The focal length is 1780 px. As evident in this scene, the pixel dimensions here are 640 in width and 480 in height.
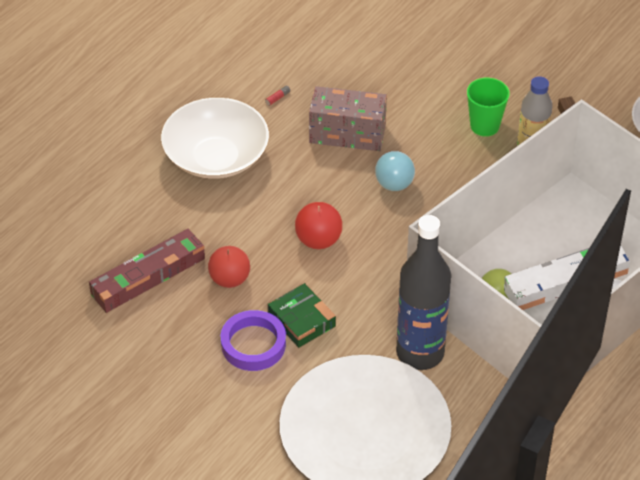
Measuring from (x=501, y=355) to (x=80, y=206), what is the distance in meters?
0.761

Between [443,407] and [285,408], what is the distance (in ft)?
0.783

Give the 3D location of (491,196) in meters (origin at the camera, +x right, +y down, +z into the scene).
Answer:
(0.275, -0.070, 2.853)

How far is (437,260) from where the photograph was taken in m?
2.592

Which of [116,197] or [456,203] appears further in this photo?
[116,197]

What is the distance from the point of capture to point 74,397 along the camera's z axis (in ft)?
8.912

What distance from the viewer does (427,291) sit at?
260.7cm

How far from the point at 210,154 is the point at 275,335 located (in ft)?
1.340

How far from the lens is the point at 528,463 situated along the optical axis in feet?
7.680

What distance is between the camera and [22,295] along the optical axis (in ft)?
9.343

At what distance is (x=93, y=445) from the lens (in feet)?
8.723

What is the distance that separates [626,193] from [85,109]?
114.5 centimetres

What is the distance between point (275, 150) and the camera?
305.7cm

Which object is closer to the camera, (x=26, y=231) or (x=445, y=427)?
(x=445, y=427)

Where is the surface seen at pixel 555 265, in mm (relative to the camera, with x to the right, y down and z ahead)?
(365, 40, 2757)

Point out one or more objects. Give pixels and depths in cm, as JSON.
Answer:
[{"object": "box", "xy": [347, 118], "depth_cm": 300.7}, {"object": "plate", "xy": [365, 421], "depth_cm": 268.2}]

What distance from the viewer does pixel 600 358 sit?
9.040 feet

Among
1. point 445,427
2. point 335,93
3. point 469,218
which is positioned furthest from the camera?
point 335,93
